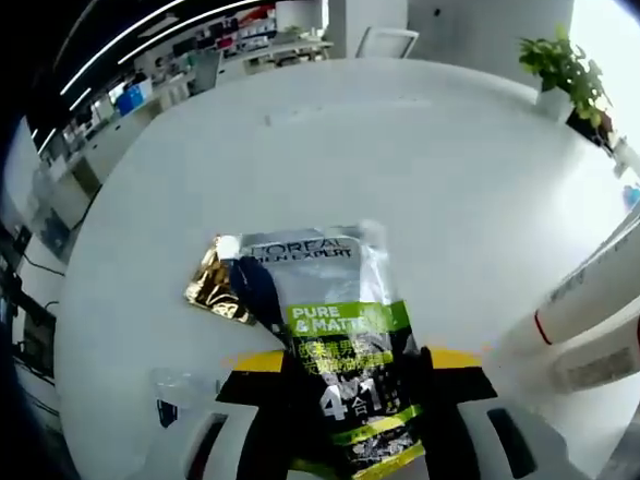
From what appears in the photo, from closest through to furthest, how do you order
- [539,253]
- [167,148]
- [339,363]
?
1. [339,363]
2. [539,253]
3. [167,148]

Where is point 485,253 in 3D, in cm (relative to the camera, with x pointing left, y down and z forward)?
(-12.9, 0.9, 14.7)

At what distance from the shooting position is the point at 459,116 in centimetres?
30.4

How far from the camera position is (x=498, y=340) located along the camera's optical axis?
0.11m

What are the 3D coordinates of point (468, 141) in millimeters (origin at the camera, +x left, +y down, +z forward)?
(-198, -141, 249)

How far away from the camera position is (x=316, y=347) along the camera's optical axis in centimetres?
8.5

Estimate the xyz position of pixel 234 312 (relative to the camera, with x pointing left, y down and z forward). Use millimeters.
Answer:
(59, 48, 144)

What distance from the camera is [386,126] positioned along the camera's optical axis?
0.909 ft

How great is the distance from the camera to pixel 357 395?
7.5 cm

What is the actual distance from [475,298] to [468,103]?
45.8 cm

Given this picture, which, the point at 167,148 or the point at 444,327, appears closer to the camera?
the point at 444,327

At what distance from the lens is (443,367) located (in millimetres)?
73

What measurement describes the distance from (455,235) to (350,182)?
0.342 ft

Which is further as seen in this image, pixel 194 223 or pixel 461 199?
pixel 194 223

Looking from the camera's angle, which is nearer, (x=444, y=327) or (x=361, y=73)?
(x=444, y=327)

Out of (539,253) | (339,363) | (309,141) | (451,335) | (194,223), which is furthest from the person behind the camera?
(309,141)

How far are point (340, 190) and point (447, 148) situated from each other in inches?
6.09

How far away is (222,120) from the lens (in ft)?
1.23

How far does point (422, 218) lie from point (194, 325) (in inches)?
7.70

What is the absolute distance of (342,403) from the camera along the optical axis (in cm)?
7.4

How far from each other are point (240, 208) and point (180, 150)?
9.81 inches

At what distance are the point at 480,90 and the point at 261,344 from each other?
0.79 m

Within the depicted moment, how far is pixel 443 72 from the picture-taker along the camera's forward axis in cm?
56.1
